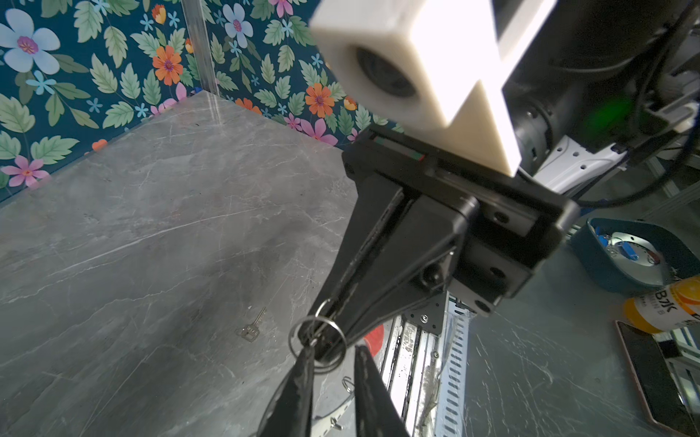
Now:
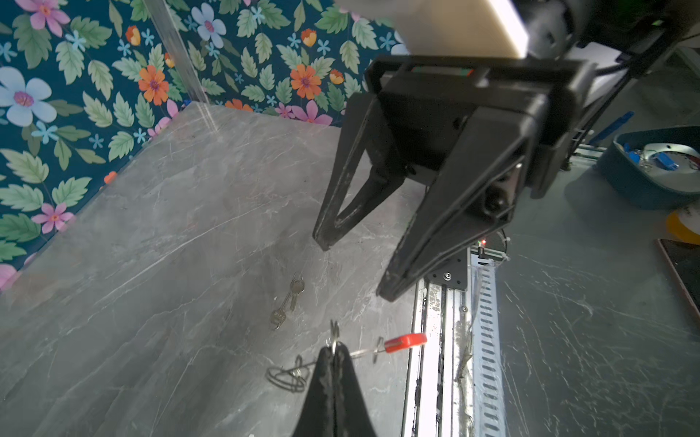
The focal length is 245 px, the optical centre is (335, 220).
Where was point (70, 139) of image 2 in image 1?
[67, 97]
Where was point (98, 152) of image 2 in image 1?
[94, 116]
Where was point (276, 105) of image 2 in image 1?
[285, 115]
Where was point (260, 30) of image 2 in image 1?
[286, 43]
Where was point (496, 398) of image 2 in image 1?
out of view
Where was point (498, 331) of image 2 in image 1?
[465, 384]
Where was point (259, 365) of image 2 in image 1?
[219, 375]
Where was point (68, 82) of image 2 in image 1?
[80, 40]
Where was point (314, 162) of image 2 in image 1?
[314, 178]
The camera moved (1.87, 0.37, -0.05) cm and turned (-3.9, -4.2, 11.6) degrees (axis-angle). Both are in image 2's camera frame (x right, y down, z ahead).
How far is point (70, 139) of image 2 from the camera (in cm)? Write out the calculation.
Match in image 1: (67, 97)
Lens distortion: small
With the camera's turn undone = (67, 97) rotated by (3.9, 4.2, -11.6) degrees = (78, 139)
Shift in x = 78 - 70 = 8 px, too small to triangulate
Depth: about 51.0 cm
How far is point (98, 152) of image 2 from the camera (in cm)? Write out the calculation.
Match in image 1: (94, 116)
Lens distortion: small
With the camera's turn undone = (94, 116) rotated by (3.9, 4.2, -11.6) degrees = (106, 151)
Shift in x = 106 - 98 = 8 px, too small to triangulate
Depth: about 56.2 cm
